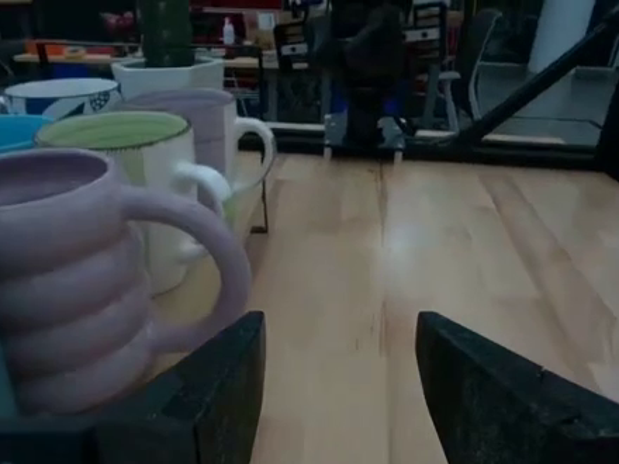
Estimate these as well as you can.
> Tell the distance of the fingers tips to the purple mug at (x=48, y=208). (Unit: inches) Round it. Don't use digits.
five inches
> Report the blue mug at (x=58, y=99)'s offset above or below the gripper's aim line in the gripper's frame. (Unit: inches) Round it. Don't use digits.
up two inches
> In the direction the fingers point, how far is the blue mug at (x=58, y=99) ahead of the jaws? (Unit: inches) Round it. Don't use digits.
ten inches
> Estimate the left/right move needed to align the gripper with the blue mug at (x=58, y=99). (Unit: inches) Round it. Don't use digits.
left seven inches
